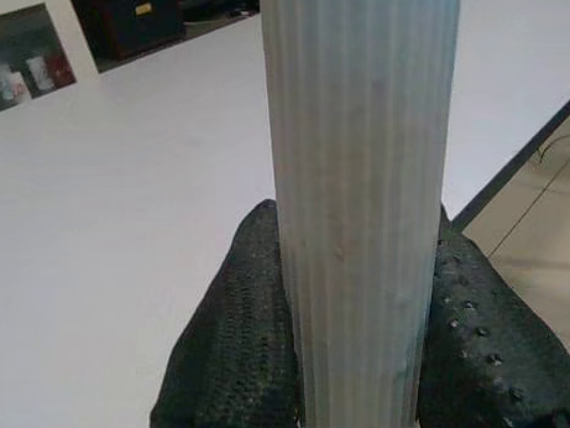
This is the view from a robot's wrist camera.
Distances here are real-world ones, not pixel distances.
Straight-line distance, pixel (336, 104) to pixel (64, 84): 134cm.
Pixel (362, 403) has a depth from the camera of 7cm.
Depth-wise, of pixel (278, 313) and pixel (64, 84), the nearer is pixel (278, 313).
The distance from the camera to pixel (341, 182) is 6cm.
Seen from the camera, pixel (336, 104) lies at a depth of 6cm.
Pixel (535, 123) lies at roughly 40cm from the camera.
